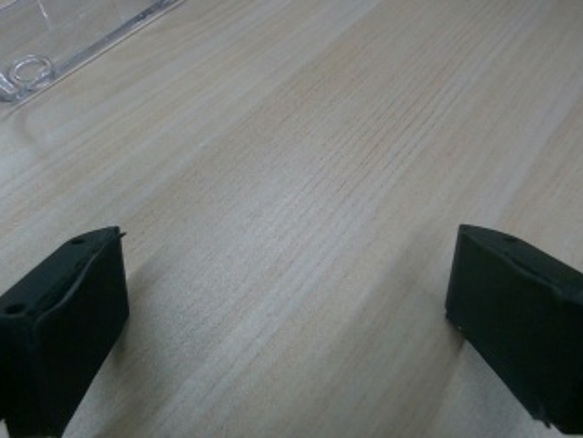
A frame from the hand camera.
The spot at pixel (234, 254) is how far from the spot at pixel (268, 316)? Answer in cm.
2.0 cm
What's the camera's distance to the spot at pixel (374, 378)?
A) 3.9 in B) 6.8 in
A) 3.9 in
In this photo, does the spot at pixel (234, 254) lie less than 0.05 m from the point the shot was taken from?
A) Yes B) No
B) No
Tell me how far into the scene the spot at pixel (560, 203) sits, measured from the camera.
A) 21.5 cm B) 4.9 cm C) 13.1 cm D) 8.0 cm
C) 13.1 cm
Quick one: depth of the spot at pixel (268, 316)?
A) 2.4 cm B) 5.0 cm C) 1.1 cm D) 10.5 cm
D) 10.5 cm
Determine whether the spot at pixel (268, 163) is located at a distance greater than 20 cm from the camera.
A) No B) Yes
A) No
